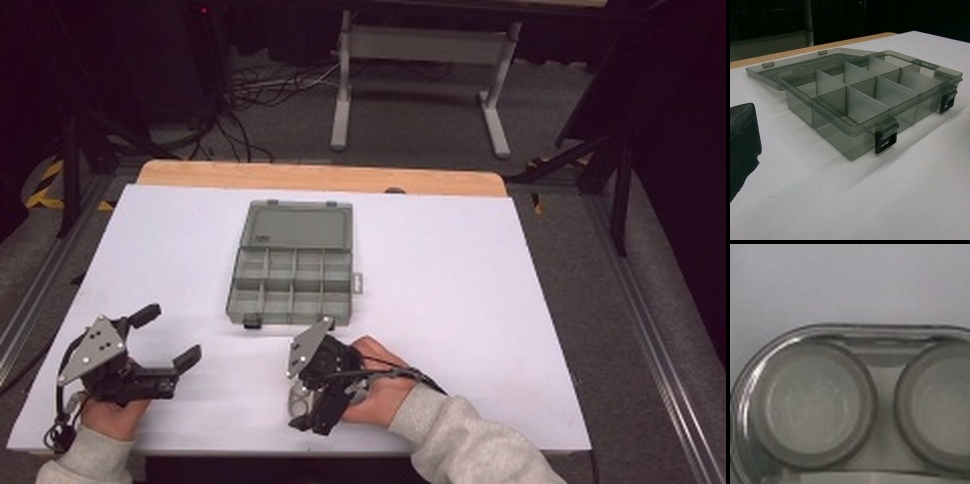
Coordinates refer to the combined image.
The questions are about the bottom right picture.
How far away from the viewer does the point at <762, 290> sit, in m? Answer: 0.130 metres.
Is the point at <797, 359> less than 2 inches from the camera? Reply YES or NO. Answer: NO.
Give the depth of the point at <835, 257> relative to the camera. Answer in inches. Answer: 5.1 inches.
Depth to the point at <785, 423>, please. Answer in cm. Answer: 10.4 centimetres.
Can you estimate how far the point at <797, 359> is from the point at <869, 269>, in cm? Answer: 3.6 centimetres.
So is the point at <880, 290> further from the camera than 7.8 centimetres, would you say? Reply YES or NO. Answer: YES.
